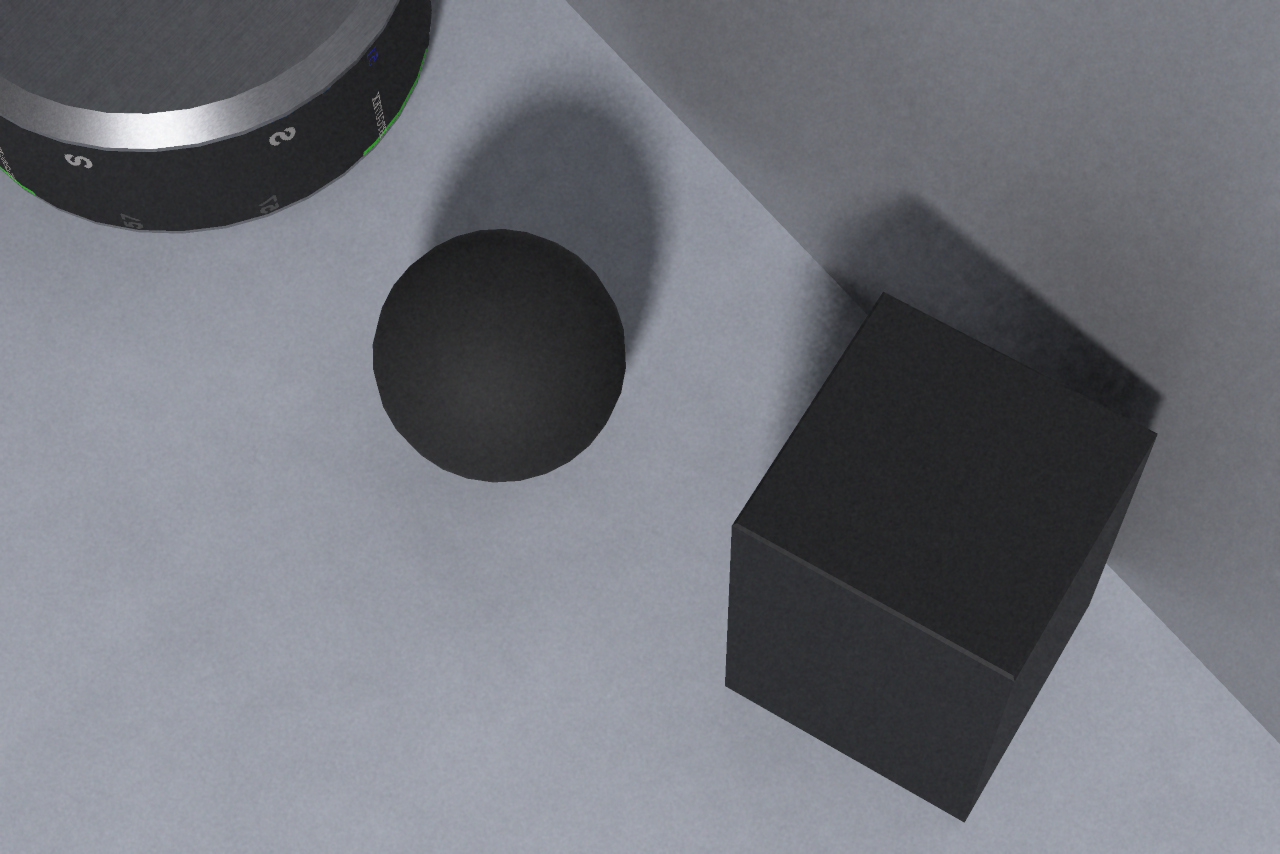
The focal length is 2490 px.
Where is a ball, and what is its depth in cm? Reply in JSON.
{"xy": [499, 355], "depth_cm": 37.2}
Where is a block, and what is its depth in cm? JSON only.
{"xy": [925, 552], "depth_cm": 32.9}
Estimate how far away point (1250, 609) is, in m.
0.363
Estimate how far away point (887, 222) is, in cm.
38.7
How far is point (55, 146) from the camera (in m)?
0.401
